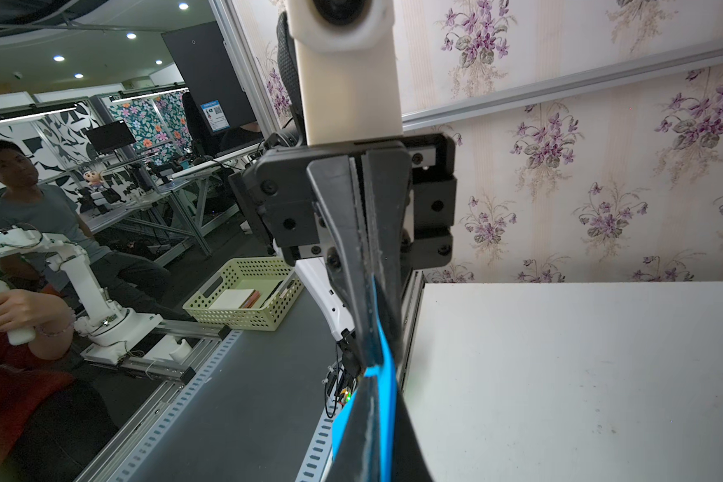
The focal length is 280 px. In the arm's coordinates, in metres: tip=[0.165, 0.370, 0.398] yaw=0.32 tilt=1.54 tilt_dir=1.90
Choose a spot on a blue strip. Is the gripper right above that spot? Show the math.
Blue strip: pixel (385, 372)
Spot straight below the gripper: (374, 391)
Gap right in the image ≈ 0.008 m
Gap up in the image ≈ -0.011 m (as if seen from straight overhead; perspective puts the point's pixel above the landing spot)
Image right, in the arm's axes = (cos(yaw), sin(yaw)) = (cos(0.32), sin(0.32)) = (0.949, 0.315)
Image up, in the arm's axes = (-sin(yaw), cos(yaw)) = (-0.315, 0.949)
Move = gap right × image right + gap up × image up = 0.008 × (0.949, 0.315) + (-0.011) × (-0.315, 0.949) = (0.011, -0.008) m
Goal = tip + move = (0.165, 0.370) + (0.011, -0.008) = (0.176, 0.362) m
Distance to move = √(0.011² + (-0.008)²) = 0.014 m
Lined up (within 0.02 m)? 0.014 < 0.02, so yes
